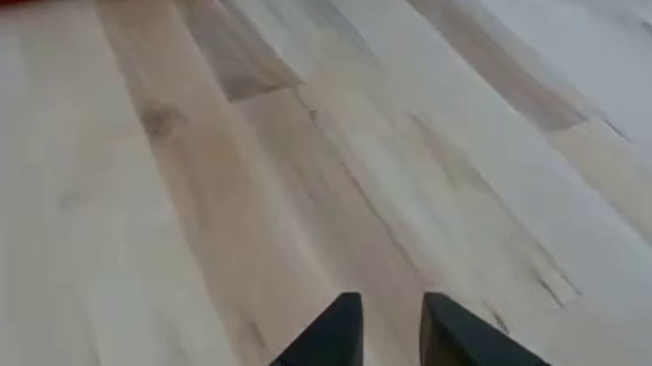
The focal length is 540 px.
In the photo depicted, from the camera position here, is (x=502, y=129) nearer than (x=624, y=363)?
No

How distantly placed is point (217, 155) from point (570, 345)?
167mm

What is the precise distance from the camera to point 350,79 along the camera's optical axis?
0.287m

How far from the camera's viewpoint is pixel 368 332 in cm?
19.1

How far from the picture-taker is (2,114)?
0.262 m

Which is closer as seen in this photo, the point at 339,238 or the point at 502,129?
the point at 339,238

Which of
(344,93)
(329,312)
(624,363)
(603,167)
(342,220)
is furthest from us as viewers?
(344,93)

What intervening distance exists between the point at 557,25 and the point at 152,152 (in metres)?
0.247

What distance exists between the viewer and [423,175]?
0.244 metres

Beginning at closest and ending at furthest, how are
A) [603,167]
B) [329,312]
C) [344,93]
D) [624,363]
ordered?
[329,312]
[624,363]
[603,167]
[344,93]

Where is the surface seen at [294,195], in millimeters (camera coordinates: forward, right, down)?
(234, -13, 6)

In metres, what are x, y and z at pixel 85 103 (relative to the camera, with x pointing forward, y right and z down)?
(0.269, -0.118, -0.039)

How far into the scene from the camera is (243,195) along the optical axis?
9.17 inches

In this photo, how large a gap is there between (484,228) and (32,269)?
0.594 feet

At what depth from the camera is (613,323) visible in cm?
19.4

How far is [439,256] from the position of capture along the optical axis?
8.42 inches

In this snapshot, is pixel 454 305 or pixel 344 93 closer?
pixel 454 305

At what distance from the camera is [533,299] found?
0.661ft

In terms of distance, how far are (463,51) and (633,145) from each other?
0.103 metres

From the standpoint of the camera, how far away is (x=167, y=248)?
0.214 meters

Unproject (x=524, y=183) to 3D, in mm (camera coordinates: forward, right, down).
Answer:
(241, 90, 1)

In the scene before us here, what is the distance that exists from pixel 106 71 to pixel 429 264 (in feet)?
0.636

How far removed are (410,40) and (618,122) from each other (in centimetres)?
12.0
